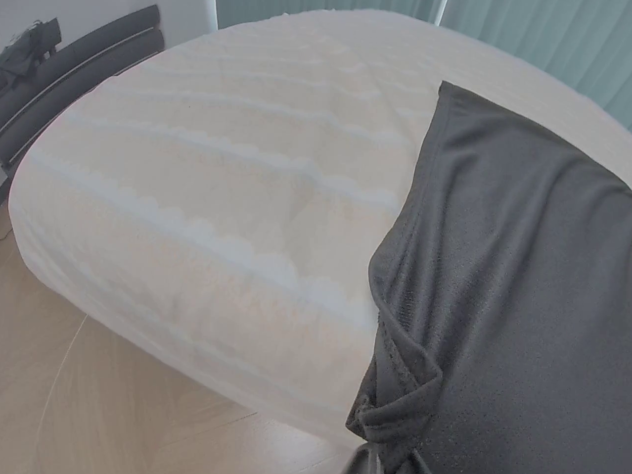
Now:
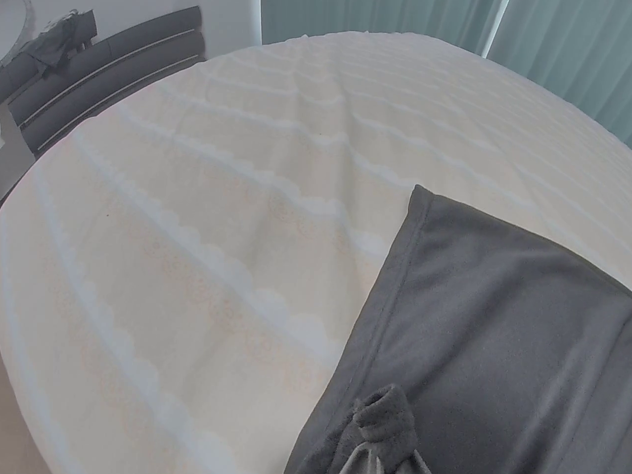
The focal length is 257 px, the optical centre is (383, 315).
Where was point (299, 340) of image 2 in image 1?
[382, 144]
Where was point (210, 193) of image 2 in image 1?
[281, 91]
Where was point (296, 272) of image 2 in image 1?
[366, 120]
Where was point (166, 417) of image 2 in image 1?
[298, 177]
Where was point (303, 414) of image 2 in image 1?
[398, 171]
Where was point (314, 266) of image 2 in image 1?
[376, 118]
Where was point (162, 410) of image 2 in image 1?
[294, 174]
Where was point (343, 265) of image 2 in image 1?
[394, 118]
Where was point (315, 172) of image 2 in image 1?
[353, 83]
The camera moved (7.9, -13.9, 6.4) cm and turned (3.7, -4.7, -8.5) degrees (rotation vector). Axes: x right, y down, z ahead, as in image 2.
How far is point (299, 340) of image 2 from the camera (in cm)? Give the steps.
Same point in image 1: (382, 144)
Lens distortion: too large to triangulate
Estimated depth ≈ 13.2 cm
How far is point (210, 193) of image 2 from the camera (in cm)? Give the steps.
Same point in image 1: (281, 91)
Lens distortion: too large to triangulate
Estimated depth ≈ 16.5 cm
